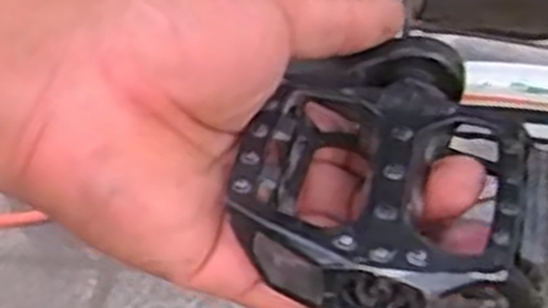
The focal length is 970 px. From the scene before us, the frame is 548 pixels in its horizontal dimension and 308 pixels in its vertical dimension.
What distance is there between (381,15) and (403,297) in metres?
0.113

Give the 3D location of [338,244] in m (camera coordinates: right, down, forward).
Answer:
(0.017, 0.025, 0.271)

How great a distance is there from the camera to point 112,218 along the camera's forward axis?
10.85 inches

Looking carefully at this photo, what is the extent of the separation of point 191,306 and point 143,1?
0.452 m

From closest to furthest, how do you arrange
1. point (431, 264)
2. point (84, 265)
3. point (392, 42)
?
1. point (431, 264)
2. point (392, 42)
3. point (84, 265)

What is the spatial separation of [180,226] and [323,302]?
0.046 m

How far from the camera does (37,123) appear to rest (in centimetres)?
26.9

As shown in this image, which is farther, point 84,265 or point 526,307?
point 84,265

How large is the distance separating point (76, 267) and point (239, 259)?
0.470m

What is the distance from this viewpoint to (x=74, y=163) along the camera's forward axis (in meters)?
0.269

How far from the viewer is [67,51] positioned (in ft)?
0.899

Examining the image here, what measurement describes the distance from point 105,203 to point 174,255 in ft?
0.086

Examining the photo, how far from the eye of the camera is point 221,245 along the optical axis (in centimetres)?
29.2

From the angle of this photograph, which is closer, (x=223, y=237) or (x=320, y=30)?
(x=223, y=237)

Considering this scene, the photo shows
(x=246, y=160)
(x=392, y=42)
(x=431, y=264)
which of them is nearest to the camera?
(x=431, y=264)

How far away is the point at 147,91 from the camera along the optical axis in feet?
0.927

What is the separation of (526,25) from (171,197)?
24.5 centimetres

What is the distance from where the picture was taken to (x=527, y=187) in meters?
0.297

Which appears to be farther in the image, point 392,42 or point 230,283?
point 392,42

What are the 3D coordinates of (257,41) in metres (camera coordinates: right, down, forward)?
(-0.005, -0.035, 0.299)

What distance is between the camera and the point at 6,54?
0.886 feet

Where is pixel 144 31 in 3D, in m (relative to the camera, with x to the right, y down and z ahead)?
(-0.038, -0.036, 0.283)

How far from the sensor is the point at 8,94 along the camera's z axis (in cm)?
27.0
